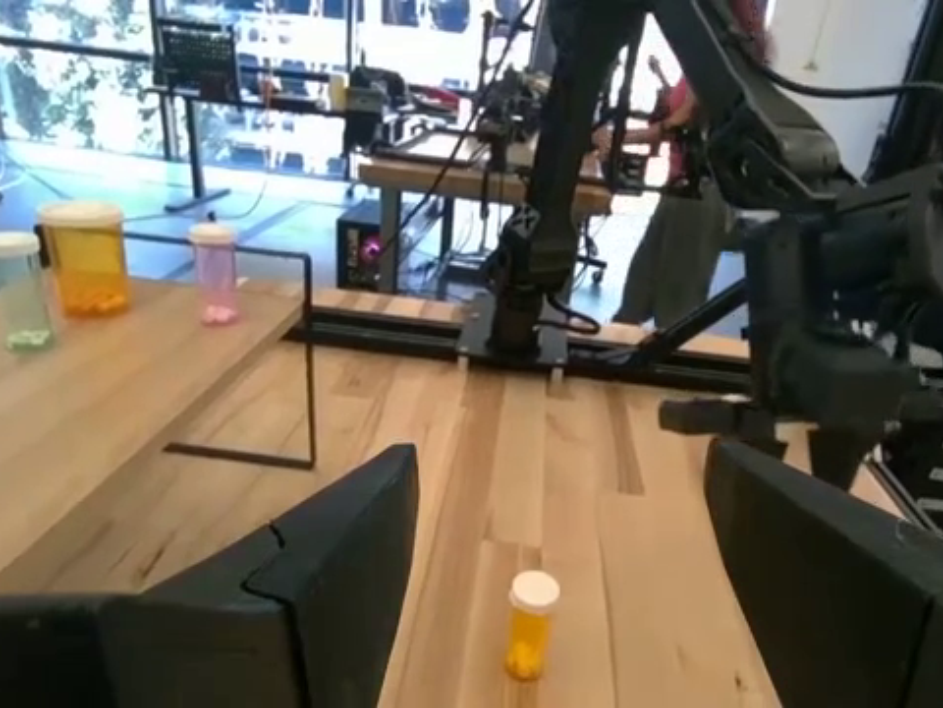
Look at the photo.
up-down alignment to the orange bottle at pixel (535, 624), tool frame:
Down by 7.9in.
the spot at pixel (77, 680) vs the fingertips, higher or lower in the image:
Lower.
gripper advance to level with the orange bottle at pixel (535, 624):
7.2in.
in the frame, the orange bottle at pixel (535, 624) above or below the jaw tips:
Below.
